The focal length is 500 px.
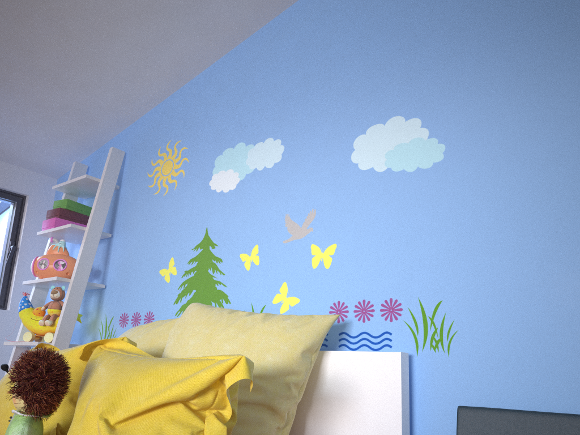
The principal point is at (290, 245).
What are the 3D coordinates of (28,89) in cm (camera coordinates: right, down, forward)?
(-126, -75, 241)

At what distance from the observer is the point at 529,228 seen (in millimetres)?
1378

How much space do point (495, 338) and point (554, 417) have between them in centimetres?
24

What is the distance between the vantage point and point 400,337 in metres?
1.54

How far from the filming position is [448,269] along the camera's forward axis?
1.49m

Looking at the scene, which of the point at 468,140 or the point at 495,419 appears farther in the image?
the point at 468,140

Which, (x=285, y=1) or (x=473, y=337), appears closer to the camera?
(x=473, y=337)

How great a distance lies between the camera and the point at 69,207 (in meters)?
2.65

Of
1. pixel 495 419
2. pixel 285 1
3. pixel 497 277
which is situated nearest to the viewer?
pixel 495 419

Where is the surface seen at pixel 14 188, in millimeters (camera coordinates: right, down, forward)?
(-1618, -330, 2946)

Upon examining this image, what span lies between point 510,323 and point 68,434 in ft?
3.85

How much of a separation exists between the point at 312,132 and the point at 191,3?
771 mm

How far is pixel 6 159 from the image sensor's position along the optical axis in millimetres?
2896

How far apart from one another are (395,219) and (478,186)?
0.28 meters

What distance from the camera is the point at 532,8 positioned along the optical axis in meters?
1.51

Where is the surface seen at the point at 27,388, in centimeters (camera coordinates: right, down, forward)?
(-63, 35, 121)

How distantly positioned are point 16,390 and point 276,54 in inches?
64.1

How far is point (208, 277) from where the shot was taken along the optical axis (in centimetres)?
212

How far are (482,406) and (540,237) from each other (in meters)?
0.48

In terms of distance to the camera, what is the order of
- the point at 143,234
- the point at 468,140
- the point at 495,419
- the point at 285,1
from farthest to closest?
the point at 143,234 → the point at 285,1 → the point at 468,140 → the point at 495,419

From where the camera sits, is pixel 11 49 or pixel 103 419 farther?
pixel 11 49

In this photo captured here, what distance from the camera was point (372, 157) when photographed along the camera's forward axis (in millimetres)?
1742

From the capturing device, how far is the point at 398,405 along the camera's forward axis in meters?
1.41
